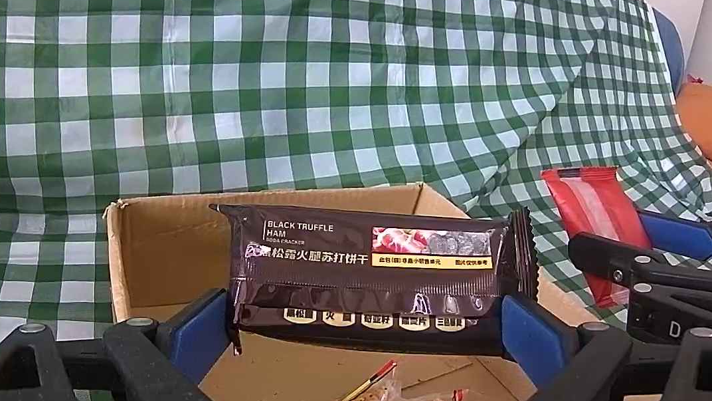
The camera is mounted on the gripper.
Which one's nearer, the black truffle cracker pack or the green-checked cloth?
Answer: the black truffle cracker pack
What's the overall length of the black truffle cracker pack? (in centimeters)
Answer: 8.5 cm
